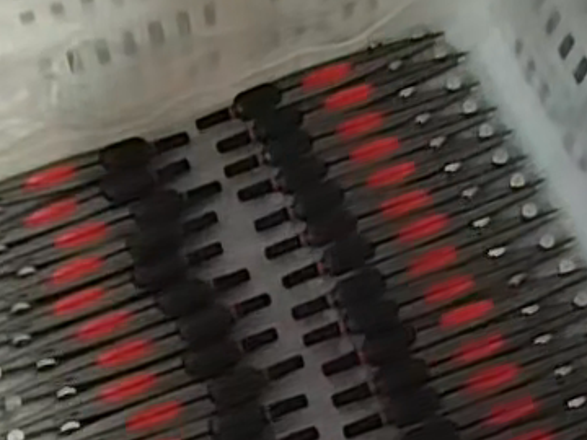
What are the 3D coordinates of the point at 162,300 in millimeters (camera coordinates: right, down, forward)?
(-60, 37, 468)

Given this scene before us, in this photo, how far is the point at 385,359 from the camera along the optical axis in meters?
0.46

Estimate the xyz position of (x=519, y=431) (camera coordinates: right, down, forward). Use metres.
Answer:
(0.098, 0.092, 0.450)

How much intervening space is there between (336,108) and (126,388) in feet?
0.55

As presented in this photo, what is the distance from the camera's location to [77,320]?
0.46 meters

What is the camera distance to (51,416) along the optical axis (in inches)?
17.36

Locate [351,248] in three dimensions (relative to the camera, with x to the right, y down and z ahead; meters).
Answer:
(0.027, 0.013, 0.477)

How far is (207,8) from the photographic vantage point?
439 mm

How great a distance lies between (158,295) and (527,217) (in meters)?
0.18

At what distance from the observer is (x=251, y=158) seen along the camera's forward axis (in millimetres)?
499

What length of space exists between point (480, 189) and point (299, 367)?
0.12 metres

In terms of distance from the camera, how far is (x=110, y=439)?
44.0cm

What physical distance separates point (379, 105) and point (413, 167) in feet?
0.12

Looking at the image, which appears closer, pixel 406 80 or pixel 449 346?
pixel 449 346

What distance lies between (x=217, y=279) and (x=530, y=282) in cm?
14.4

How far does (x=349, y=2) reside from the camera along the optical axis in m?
0.48

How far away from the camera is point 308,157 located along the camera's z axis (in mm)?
495

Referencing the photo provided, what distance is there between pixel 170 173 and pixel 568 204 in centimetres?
19.0

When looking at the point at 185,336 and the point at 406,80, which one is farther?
the point at 406,80

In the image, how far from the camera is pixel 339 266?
1.555 feet

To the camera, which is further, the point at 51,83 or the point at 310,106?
the point at 310,106
